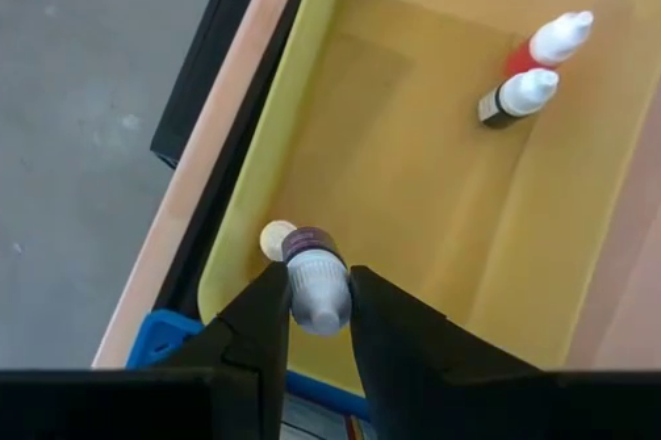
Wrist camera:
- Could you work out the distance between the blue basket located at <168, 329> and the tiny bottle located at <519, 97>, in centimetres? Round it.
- 17 cm
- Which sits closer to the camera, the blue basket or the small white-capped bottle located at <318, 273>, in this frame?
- The small white-capped bottle
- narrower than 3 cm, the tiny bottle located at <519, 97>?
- Yes
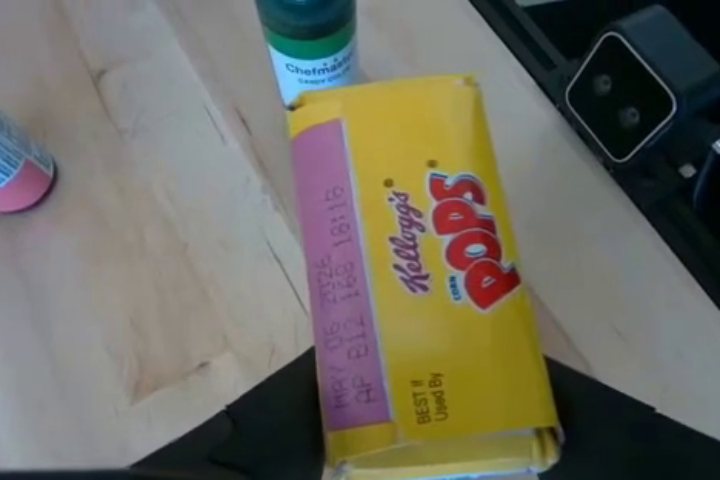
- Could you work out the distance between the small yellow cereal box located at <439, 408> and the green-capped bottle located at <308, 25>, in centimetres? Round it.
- 14 cm
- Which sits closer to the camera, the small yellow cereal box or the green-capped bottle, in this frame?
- The small yellow cereal box
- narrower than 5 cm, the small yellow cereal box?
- Yes
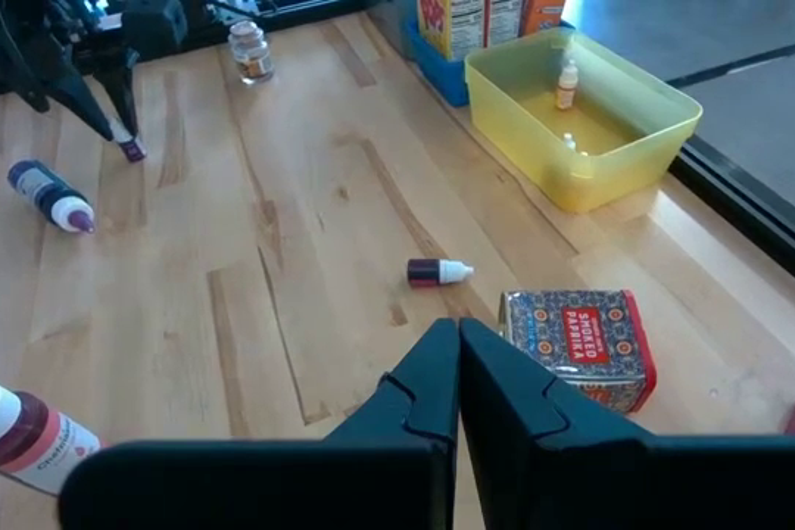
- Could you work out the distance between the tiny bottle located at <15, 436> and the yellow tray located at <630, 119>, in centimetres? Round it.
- 50 cm
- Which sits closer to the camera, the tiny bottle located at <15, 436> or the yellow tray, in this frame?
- The tiny bottle
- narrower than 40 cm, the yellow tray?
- Yes
